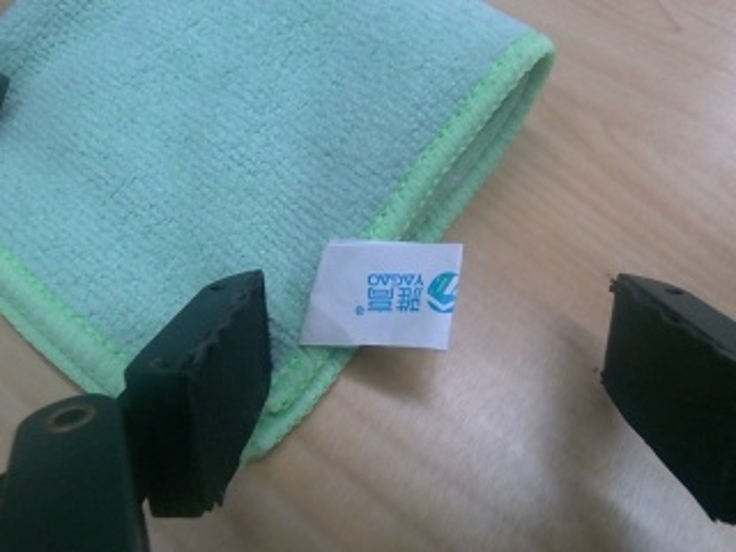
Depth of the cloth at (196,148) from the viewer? The camera is 10.6 centimeters from the cloth at (196,148).
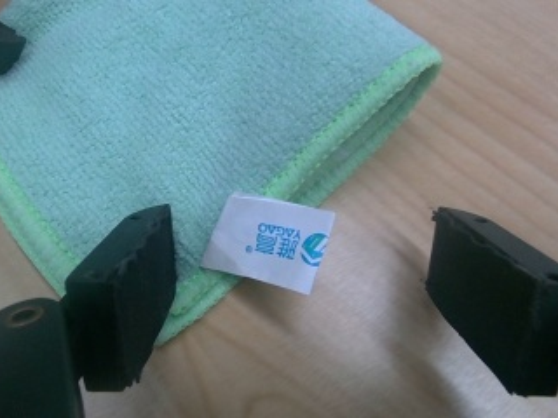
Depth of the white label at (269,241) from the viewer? The camera is 8.8 centimeters from the white label at (269,241).
